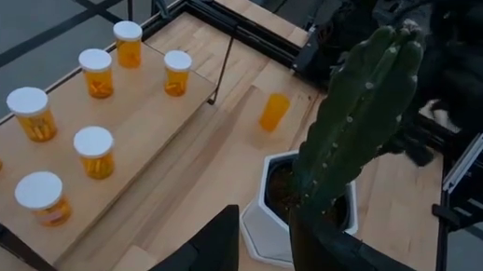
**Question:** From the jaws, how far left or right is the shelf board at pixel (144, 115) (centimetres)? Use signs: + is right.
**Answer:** -17.1

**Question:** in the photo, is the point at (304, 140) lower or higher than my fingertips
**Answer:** higher

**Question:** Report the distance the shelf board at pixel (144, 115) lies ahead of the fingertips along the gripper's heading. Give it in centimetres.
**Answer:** 40.0

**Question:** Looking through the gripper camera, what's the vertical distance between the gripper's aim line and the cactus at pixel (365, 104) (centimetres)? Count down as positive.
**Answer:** -2.2

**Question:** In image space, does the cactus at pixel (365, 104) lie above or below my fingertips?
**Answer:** above

